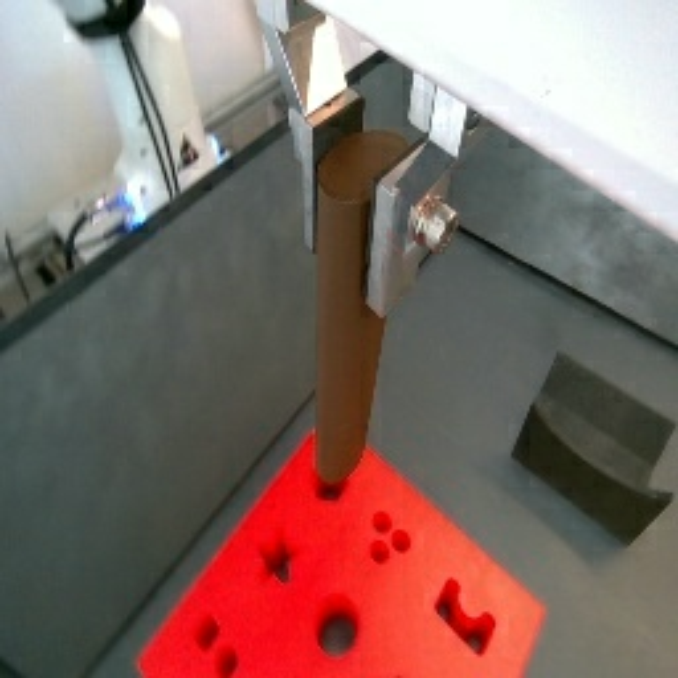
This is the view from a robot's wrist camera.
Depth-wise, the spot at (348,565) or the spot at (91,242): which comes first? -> the spot at (348,565)
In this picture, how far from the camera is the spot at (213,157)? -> 637 millimetres
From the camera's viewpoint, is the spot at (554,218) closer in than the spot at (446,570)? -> nope
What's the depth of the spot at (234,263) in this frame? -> 454 millimetres
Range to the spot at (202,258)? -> 435 millimetres
